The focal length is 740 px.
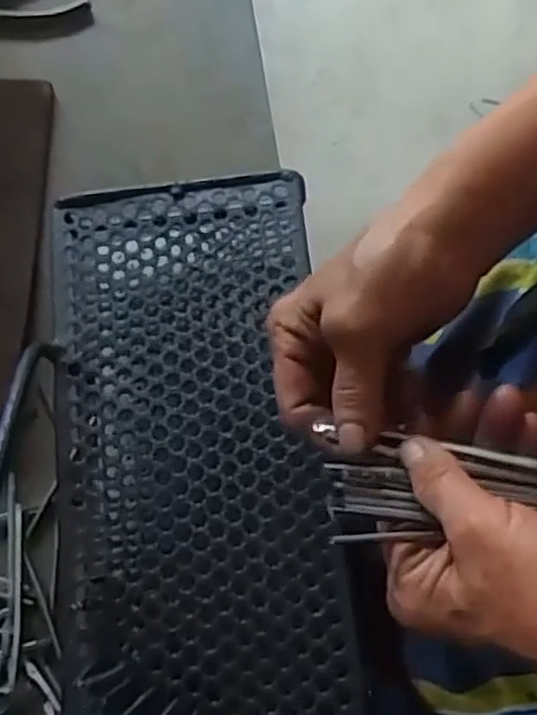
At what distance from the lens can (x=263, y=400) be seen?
396mm

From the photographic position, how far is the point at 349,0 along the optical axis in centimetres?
122.2

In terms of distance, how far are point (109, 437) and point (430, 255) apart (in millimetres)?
196

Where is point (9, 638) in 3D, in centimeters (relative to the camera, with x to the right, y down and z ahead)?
(-15.4, 16.8, 43.7)

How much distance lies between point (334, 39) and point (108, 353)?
0.951 metres

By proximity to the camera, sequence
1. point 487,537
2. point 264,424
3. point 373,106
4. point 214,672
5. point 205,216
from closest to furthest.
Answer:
1. point 487,537
2. point 214,672
3. point 264,424
4. point 205,216
5. point 373,106

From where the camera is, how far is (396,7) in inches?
48.10

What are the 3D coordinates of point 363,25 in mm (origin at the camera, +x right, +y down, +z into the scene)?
(153, -537, 1209)

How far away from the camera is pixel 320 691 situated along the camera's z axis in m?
0.347

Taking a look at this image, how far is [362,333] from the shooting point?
1.016 feet

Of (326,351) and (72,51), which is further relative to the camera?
(72,51)

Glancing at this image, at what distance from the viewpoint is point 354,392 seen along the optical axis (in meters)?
0.318

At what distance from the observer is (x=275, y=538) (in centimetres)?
37.3

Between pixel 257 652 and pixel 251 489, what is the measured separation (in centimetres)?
7.9

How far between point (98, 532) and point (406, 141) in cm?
90.2

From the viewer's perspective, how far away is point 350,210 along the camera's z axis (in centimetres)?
112.2

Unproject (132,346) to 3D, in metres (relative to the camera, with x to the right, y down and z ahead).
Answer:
(-0.076, -0.006, 0.415)

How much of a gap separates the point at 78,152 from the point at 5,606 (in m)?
0.324

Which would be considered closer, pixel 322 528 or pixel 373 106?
pixel 322 528

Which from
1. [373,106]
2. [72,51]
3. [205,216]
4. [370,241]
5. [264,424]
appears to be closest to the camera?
[370,241]

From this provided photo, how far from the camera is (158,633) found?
363 millimetres

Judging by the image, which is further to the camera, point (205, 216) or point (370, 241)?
point (205, 216)

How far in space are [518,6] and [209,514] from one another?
1.141 metres
